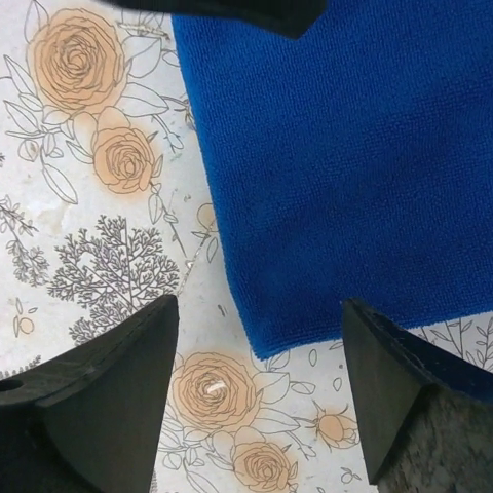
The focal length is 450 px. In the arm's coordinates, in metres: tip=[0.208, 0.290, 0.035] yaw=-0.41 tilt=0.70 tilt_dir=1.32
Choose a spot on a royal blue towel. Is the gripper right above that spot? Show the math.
Royal blue towel: pixel (446, 144)
Spot straight below the gripper: (266, 286)
Gap right in the picture ≈ 0.061 m
Gap up in the picture ≈ 0.053 m
Picture right, in the arm's axes = (cos(yaw), sin(yaw)) = (cos(-0.41), sin(-0.41)) = (0.917, -0.399)
Picture up, in the arm's axes = (-sin(yaw), cos(yaw)) = (0.399, 0.917)
Move = gap right · picture right + gap up · picture up = 0.061 · (0.917, -0.399) + 0.053 · (0.399, 0.917) = (0.077, 0.024) m
Target = tip + move = (0.208, 0.290) + (0.077, 0.024) = (0.285, 0.314) m
Distance to move = √(0.077² + 0.024²) = 0.081 m
Lined up (within 0.02 m)? 0.081 ≥ 0.02, so no
